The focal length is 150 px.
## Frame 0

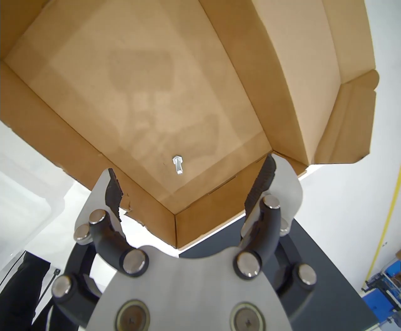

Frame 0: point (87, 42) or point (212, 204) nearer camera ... point (87, 42)
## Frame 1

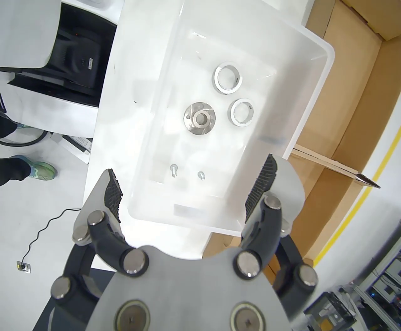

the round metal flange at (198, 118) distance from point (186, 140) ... 1.8 inches
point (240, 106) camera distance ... 10.7 inches
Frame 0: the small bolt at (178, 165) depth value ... 8.6 inches
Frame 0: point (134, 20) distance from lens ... 5.8 inches
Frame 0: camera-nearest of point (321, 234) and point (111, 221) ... point (111, 221)
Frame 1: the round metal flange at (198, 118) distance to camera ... 10.0 inches
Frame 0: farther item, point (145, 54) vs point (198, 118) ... point (198, 118)
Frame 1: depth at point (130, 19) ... 8.3 inches
